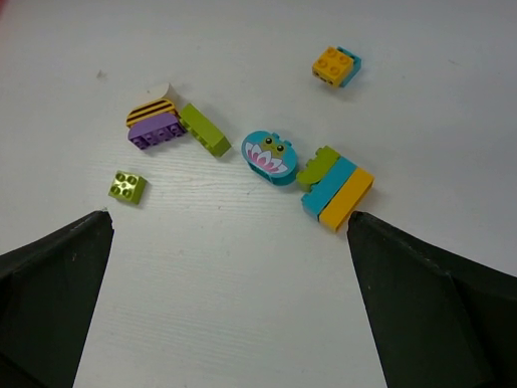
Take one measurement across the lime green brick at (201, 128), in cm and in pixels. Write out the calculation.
True size ≈ 6.9 cm
Edges: (182, 109), (225, 151)
Size in the image = √((225 - 182)² + (151 - 109)²) = 60 px
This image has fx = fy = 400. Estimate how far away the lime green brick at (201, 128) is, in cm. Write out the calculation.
Distance = focal length × true size / size in the image = 400 × 6.9 / 60 = 46.0 cm
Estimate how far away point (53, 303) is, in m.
0.105
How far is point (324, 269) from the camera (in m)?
0.389
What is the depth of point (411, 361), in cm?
9.6
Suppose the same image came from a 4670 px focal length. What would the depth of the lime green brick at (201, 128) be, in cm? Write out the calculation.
Distance = focal length × true size / size in the image = 4670 × 6.9 / 60 = 537.0 cm
